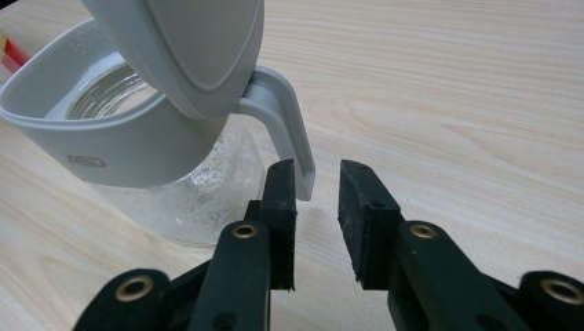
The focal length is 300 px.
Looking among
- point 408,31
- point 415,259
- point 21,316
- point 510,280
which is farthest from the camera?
point 408,31

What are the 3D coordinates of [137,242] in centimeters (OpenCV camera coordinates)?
(-9.6, 4.8, 18.6)

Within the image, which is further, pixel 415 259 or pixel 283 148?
pixel 283 148

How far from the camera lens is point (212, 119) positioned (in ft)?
0.307

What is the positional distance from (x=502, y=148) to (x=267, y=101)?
0.528ft

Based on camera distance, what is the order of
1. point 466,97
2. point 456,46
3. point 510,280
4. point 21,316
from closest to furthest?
point 510,280
point 21,316
point 466,97
point 456,46

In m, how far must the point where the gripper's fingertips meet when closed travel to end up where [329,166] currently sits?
0.089

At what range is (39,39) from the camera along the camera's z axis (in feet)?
1.262

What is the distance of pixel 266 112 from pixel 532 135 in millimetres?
183

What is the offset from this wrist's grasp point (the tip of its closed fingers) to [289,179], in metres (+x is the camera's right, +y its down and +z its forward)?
(-0.009, -0.002, -0.023)

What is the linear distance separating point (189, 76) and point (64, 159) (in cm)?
7.6

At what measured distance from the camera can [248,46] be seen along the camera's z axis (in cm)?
10.8

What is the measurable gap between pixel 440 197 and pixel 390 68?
12.6cm

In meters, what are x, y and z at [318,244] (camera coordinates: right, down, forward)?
(0.015, 0.045, 0.169)

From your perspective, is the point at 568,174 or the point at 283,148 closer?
the point at 283,148

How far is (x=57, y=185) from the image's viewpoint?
225 millimetres

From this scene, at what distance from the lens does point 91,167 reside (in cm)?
11.3

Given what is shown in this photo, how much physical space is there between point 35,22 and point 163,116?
19.17 inches

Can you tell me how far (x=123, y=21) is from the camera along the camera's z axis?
2.29 inches

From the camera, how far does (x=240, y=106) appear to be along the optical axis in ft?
0.362

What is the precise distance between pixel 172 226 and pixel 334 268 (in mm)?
88

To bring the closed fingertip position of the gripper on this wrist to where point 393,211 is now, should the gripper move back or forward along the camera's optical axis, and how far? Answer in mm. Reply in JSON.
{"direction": "back", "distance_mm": 38}

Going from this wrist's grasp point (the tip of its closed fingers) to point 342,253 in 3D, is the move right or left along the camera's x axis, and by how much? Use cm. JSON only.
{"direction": "right", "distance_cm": 1.9}

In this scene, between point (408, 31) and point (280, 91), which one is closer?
point (280, 91)

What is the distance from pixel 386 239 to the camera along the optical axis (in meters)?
0.076

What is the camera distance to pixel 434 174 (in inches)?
7.29

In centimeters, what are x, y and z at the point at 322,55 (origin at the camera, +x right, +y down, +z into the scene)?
(2.9, -10.0, 27.5)
